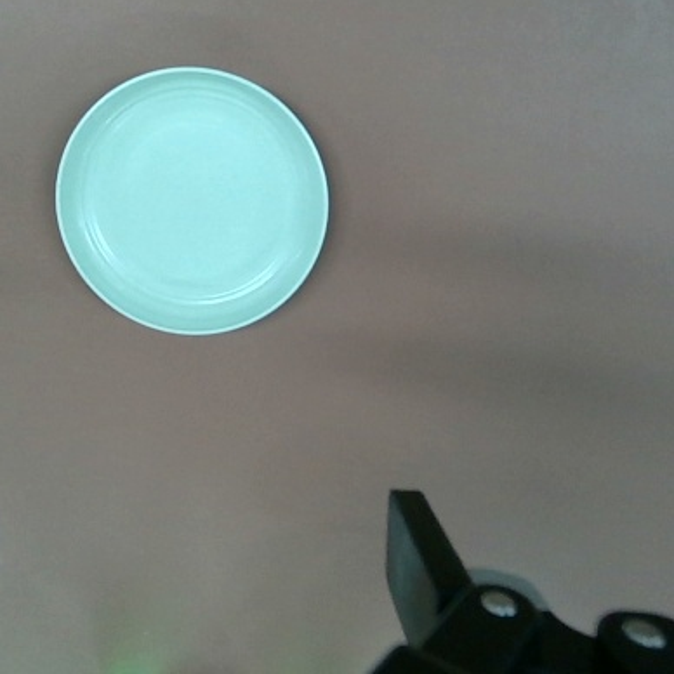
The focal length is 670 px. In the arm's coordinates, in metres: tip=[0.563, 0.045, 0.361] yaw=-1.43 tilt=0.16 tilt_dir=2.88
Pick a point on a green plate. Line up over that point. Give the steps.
Green plate: at (193, 200)
Spot straight below the gripper: (250, 215)
Error right in the image ≈ -0.043 m
Error up in the image ≈ 0.012 m
Image right, in the arm's axes = (cos(yaw), sin(yaw)) = (cos(-1.43), sin(-1.43)) = (0.140, -0.990)
Image up, in the arm's axes = (-sin(yaw), cos(yaw)) = (0.990, 0.140)
Move = error right * image right + error up * image up = -0.043 * (0.140, -0.990) + 0.012 * (0.990, 0.140) = (0.006, 0.044) m
New position = tip + move = (0.563, 0.045) + (0.006, 0.044) = (0.569, 0.089) m
Distance to move = sqrt(0.006^2 + 0.044^2) = 0.044 m
Lined up before moving (within 0.02 m)? 0.044 >= 0.02, so no
